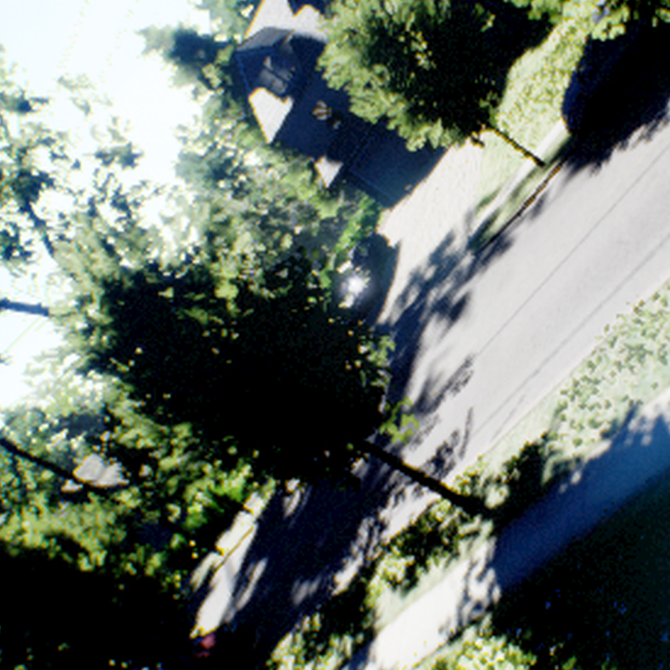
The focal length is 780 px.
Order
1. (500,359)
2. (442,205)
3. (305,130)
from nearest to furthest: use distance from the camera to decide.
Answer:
1. (500,359)
2. (442,205)
3. (305,130)

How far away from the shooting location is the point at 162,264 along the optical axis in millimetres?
11116

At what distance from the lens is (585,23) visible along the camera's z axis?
2354 centimetres

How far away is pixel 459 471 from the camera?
12947 mm

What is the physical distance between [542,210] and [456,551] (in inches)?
364

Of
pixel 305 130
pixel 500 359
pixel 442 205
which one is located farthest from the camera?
pixel 305 130

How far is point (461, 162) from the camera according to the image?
2975 centimetres

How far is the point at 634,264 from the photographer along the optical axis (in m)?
10.8

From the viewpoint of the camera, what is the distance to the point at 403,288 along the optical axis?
92.7 ft

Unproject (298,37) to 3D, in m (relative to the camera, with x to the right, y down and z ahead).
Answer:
(-1.56, -14.67, 38.99)

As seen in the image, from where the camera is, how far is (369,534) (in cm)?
1574

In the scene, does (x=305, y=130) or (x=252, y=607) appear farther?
(x=305, y=130)

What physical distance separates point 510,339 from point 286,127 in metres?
28.8

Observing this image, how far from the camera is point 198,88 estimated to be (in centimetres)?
6988

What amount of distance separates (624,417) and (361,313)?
2219cm

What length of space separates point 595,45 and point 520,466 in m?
9.60

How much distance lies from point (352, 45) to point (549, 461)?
12547 mm

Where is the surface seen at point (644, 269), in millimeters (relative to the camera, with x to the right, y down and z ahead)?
(4378, -924, 10371)

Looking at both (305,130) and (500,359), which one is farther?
(305,130)

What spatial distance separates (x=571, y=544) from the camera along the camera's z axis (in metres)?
8.11

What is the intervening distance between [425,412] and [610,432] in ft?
27.5

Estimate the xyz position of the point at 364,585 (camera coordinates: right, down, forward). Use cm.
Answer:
(61, 425, 1372)
